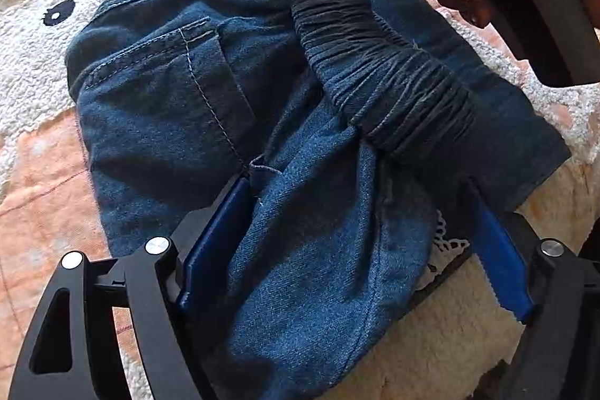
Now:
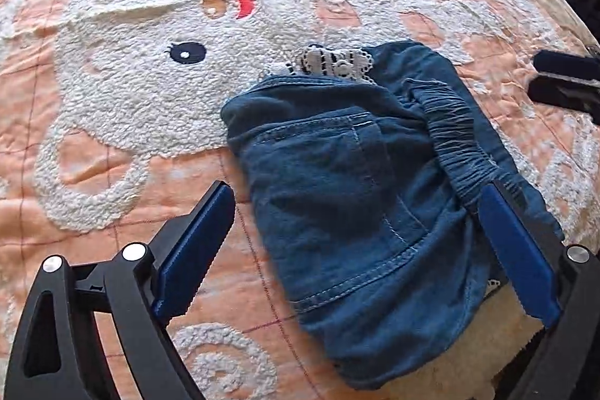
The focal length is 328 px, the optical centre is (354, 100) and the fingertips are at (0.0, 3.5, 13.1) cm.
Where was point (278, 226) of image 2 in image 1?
[106, 195]
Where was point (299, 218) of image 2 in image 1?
[127, 183]
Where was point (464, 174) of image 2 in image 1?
[346, 70]
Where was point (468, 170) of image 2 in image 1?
[355, 63]
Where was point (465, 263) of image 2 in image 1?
[363, 225]
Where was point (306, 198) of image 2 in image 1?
[132, 158]
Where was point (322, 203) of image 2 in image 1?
[153, 163]
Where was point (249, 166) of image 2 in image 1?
[79, 123]
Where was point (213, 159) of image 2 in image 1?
[70, 121]
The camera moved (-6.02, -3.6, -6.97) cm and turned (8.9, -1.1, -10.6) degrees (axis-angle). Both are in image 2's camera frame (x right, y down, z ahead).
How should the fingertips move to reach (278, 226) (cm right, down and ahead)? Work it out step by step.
Match in image 1: (106, 195)
Lens distortion: too large to triangulate
Depth ≈ 15.8 cm
Right of the camera ≈ -4.0 cm
Down from the camera ≈ 6.5 cm
Offset = (right, down, depth) − fingertips = (-4.0, 6.5, 15.8) − (0.0, 3.5, 13.1) = (-4.0, 3.0, 2.7) cm
Would closing now pinch that exact spot? no
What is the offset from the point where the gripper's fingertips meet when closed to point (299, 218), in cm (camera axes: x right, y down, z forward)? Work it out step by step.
Match in image 1: (127, 183)
Lens distortion: too large to triangulate
Depth ≈ 15.9 cm
Right of the camera ≈ -2.8 cm
Down from the camera ≈ 6.1 cm
Offset = (right, down, depth) − fingertips = (-2.8, 6.1, 15.9) − (0.0, 3.5, 13.1) = (-2.8, 2.6, 2.8) cm
Would closing now pinch that exact spot? no
